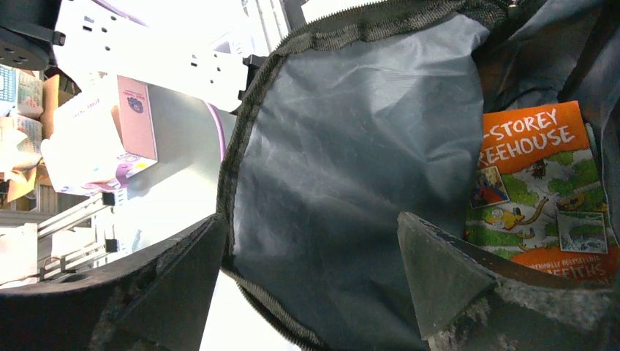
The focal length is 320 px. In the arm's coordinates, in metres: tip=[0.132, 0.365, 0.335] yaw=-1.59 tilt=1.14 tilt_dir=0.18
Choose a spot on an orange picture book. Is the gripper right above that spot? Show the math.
Orange picture book: pixel (537, 217)
Going straight down, the gripper lands at: (363, 229)
Offset right in the image ≈ 0.138 m
Offset up in the image ≈ 0.016 m
Image right, in the arm's axes = (cos(yaw), sin(yaw)) = (cos(-1.59), sin(-1.59)) = (-0.019, -1.000)
Image up, in the arm's axes = (-sin(yaw), cos(yaw)) = (1.000, -0.019)
Move = offset right · image right + offset up · image up = 0.138 · (-0.019, -1.000) + 0.016 · (1.000, -0.019) = (0.013, -0.138) m
Target = tip + move = (0.132, 0.365) + (0.013, -0.138) = (0.145, 0.227) m
Distance to move = √(0.013² + (-0.138)²) = 0.139 m
Lined up (within 0.02 m)? 0.139 ≥ 0.02, so no
